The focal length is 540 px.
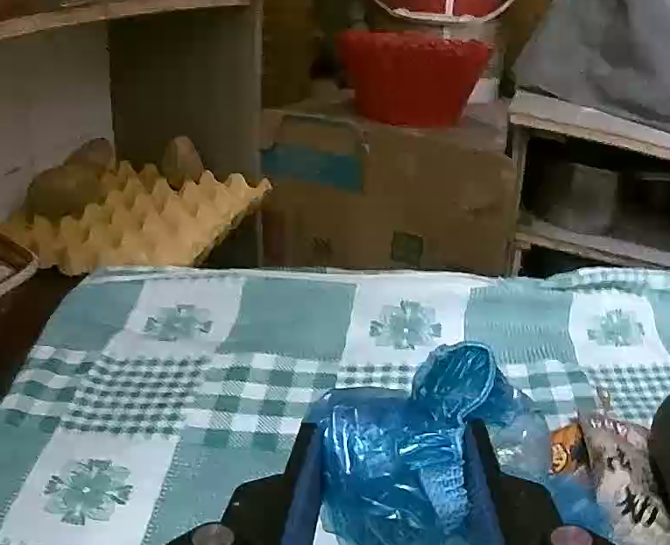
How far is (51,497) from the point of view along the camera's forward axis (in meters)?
0.235

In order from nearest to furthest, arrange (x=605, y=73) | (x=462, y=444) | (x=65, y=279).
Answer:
(x=462, y=444) < (x=65, y=279) < (x=605, y=73)

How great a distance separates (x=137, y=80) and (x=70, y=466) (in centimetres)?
65.8

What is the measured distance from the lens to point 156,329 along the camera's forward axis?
363mm

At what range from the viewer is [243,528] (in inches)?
3.02

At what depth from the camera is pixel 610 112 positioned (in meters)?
0.813

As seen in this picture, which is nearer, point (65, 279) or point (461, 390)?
point (461, 390)

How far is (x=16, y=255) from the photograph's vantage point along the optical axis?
447 mm

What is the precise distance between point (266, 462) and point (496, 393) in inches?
6.79

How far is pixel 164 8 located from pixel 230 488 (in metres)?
0.464

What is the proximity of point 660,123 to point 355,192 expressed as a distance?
518 millimetres

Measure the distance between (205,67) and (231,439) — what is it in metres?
0.582

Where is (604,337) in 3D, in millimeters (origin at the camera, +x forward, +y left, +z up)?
(358, -196, -46)

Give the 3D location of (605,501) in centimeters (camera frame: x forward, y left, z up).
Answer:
(20.0, -11.7, -10.0)

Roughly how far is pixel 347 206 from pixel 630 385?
49.8cm

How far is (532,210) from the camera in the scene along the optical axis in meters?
0.885

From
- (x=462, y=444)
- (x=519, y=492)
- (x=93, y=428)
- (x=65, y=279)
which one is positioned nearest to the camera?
(x=519, y=492)

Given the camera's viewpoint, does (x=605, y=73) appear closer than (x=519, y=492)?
No

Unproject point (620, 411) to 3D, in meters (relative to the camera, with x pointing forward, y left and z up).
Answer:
(0.291, -0.174, -0.084)

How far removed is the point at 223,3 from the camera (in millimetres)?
595

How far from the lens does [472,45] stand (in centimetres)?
71.4

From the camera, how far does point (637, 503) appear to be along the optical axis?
192 millimetres

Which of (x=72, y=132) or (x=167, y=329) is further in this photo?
(x=72, y=132)
